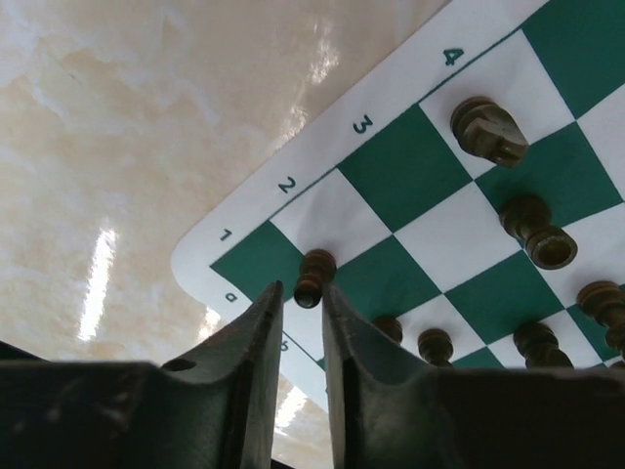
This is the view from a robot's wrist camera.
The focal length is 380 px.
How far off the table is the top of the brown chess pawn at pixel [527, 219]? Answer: Its top is 3.1cm up.
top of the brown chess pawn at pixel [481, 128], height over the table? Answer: It reaches 3.8cm.
